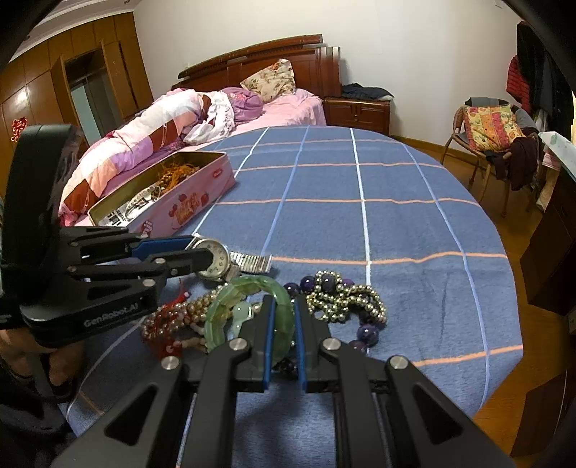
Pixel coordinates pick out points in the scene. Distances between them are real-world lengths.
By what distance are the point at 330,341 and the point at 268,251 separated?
130 millimetres

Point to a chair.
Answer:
[457,136]

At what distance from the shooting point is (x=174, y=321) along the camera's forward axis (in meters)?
0.15

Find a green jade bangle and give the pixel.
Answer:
(216,317)

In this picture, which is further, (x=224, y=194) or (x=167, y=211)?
(x=224, y=194)

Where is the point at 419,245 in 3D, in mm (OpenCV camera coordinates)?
(123, -1, 169)

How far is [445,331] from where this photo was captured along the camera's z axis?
10.8cm

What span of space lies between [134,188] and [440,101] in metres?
2.21

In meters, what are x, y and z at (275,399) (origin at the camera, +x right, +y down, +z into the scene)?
(-0.003, 0.090, 0.107)

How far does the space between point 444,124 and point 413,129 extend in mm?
336

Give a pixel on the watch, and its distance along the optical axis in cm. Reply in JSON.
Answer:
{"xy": [216, 259], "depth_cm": 17.3}

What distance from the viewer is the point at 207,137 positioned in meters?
0.98

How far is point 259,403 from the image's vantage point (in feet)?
0.35

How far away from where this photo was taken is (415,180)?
237 millimetres

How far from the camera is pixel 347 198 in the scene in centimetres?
23.7

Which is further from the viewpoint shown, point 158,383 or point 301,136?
point 301,136

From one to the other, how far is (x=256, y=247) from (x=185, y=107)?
1.13 m

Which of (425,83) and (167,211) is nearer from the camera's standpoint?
(167,211)

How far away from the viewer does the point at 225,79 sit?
1711 millimetres

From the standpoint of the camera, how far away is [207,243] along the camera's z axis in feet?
0.56
